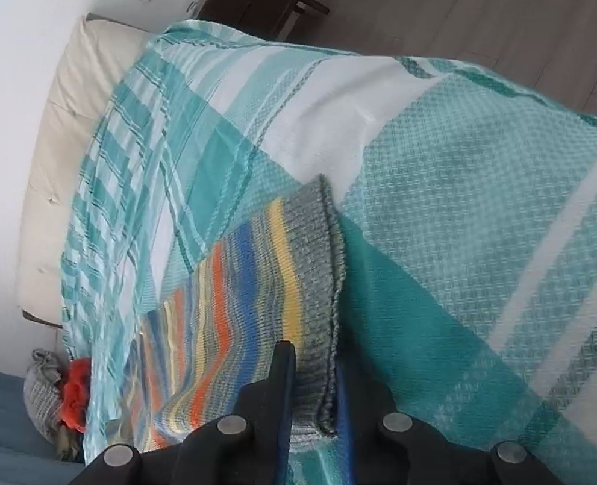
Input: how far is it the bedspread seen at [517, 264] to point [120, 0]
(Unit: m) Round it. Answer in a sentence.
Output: My estimate is 1.8 m.
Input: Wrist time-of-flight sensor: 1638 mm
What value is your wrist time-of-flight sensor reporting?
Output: 1638 mm
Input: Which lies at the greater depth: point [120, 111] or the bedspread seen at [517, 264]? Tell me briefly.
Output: Point [120, 111], by depth.
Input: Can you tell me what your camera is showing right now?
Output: My gripper is over a striped knitted item lying on a bed with a teal-and-white checked cover, with a cream headboard at the far end.
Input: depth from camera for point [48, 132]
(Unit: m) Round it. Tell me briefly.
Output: Roughly 1.3 m from the viewpoint.
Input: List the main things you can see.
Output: Bedspread, striped knitted item, headboard, bundled fabrics, floor, gripper fingers
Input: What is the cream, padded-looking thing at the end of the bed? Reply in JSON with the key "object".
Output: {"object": "headboard"}
